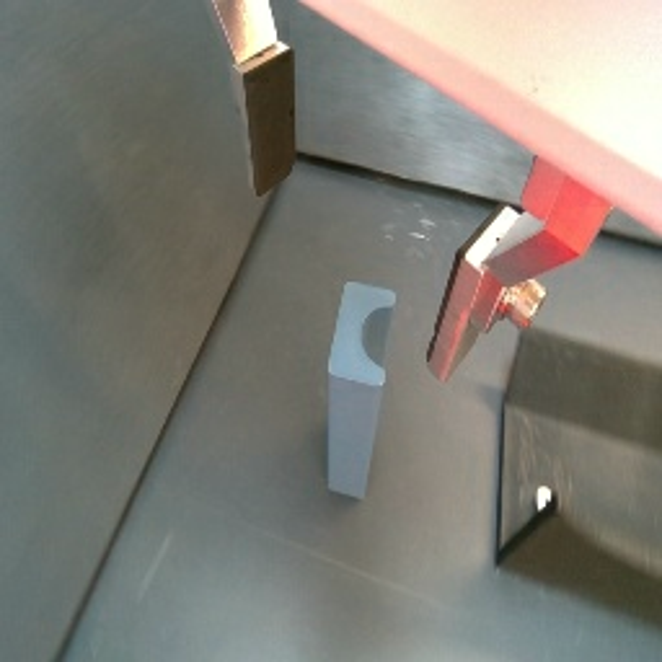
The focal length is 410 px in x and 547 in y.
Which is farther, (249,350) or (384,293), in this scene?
(249,350)

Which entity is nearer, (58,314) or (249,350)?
(58,314)

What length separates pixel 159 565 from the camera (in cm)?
22.7

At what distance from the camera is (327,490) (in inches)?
9.65

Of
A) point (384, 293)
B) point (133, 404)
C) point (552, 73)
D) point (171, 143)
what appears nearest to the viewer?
point (552, 73)

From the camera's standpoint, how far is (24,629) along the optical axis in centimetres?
19.4

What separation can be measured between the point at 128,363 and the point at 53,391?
41 mm

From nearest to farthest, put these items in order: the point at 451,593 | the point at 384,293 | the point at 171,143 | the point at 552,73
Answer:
the point at 552,73
the point at 384,293
the point at 451,593
the point at 171,143

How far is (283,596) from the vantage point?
8.64 inches

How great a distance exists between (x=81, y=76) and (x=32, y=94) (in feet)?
0.104

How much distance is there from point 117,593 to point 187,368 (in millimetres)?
106

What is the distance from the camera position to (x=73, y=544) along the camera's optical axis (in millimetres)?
212

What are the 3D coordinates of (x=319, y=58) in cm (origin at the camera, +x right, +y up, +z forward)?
(-0.3, 18.8, 36.5)

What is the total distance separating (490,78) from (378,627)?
20.7 centimetres

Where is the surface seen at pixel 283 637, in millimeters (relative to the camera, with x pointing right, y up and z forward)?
(-21, -119, 211)

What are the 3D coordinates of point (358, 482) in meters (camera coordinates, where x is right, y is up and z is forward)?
(0.020, -0.063, 0.228)

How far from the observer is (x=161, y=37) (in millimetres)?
294

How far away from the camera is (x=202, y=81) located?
31.6 cm

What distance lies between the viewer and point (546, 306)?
12.09 inches

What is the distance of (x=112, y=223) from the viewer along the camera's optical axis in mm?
250

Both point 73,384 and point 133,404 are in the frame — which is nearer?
point 73,384

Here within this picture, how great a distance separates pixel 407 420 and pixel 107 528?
0.607 ft

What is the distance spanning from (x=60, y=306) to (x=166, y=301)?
0.062 meters
